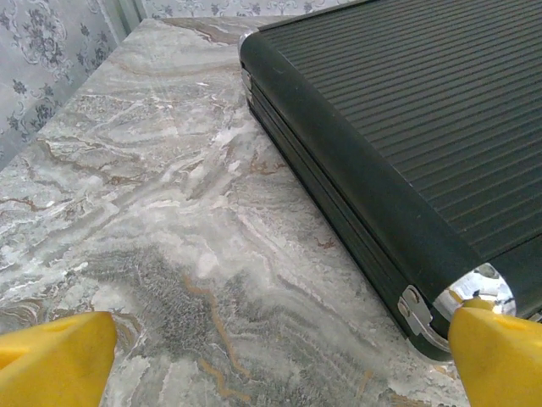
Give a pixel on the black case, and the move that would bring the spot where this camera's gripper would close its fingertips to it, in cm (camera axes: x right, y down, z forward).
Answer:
[406, 127], offset (5.4, -6.7, 4.7)

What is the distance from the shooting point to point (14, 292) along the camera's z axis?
0.179m

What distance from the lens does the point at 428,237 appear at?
107 mm

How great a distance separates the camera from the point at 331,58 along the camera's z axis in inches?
7.02

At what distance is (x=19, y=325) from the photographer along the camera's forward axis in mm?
167

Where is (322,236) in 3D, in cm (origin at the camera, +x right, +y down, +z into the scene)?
(2.6, 1.8, 18.5)

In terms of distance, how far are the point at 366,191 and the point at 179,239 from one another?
114 millimetres

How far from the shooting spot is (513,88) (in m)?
0.149

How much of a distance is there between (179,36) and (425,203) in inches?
13.80

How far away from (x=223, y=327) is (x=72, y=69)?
1.151ft

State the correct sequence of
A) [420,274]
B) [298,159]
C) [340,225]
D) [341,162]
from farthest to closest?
1. [298,159]
2. [340,225]
3. [341,162]
4. [420,274]

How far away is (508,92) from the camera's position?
0.148m

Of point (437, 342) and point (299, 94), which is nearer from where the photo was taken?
point (437, 342)

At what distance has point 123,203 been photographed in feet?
0.704

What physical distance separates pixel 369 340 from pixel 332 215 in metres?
0.060

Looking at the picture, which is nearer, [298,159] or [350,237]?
[350,237]

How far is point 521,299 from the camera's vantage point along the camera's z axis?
9.4 cm

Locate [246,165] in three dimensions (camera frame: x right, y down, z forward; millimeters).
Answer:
(-20, -26, 226)
